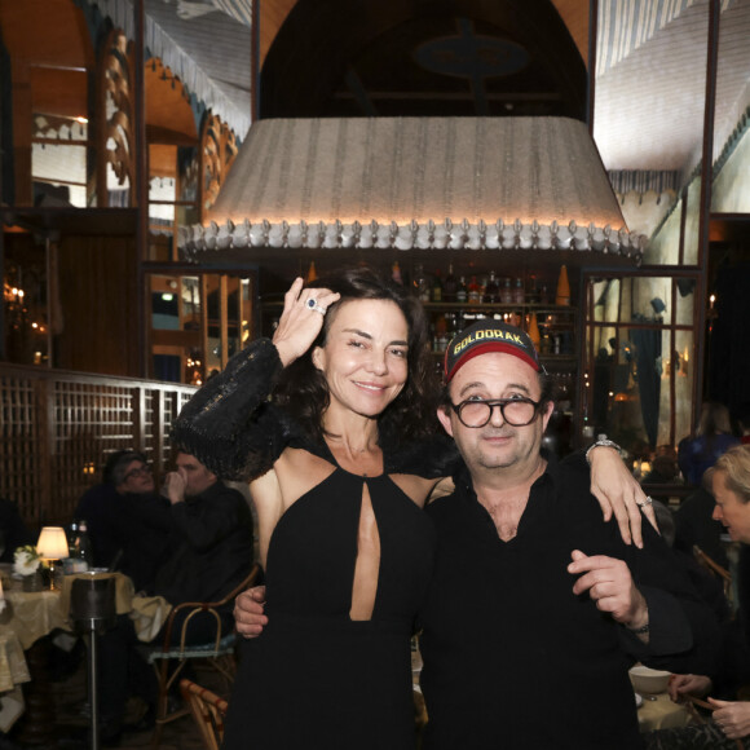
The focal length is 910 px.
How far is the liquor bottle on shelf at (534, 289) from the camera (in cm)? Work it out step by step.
Edge pixels: (533, 274), (533, 304)
Actual size ≈ 24.6 cm
Apparent size = 304 - 274 = 30 px
Distance from the camera = focal length * actual size / apparent size = 910 * 24.6 / 30 = 746.2 cm
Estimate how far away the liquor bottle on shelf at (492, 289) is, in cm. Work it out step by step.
Edge pixels: (490, 271), (494, 303)
Actual size ≈ 26.9 cm
Apparent size = sqrt((494 - 490)^2 + (303 - 271)^2) = 32 px
Distance from the camera = focal length * actual size / apparent size = 910 * 26.9 / 32 = 765.0 cm
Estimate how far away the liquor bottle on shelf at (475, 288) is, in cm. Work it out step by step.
Edge pixels: (475, 276), (475, 304)
Actual size ≈ 22.8 cm
Apparent size = 304 - 276 = 28 px
Distance from the camera = focal length * actual size / apparent size = 910 * 22.8 / 28 = 741.0 cm
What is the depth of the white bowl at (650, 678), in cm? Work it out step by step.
Edge pixels: (629, 675), (671, 675)
Actual size ≈ 12.0 cm
Apparent size = 671 - 629 = 42 px
Distance from the camera = focal length * actual size / apparent size = 910 * 12.0 / 42 = 260.0 cm
